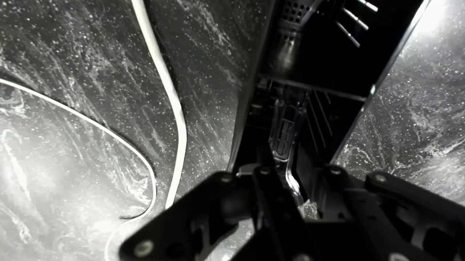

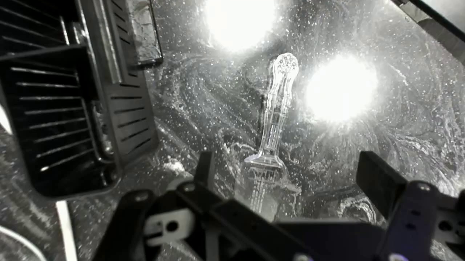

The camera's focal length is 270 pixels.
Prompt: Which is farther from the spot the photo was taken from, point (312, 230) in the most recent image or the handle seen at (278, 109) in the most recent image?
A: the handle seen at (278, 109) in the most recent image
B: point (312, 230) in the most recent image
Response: A

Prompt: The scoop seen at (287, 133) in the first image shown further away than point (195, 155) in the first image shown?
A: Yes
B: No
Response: B

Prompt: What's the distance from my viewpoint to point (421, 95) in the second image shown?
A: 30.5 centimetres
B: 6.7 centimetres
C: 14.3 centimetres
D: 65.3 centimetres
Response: A

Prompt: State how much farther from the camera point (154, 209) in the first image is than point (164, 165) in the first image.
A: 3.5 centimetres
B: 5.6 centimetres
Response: B

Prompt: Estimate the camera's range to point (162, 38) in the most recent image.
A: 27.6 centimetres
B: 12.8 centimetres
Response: A

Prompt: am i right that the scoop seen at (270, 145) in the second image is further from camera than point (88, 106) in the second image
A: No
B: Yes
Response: B

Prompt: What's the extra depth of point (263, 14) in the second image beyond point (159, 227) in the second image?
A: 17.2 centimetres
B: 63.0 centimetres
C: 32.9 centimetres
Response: A

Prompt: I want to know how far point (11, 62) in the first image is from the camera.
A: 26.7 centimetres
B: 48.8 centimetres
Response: A

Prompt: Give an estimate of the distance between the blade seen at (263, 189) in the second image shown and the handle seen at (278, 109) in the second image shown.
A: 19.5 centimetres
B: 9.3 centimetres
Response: B

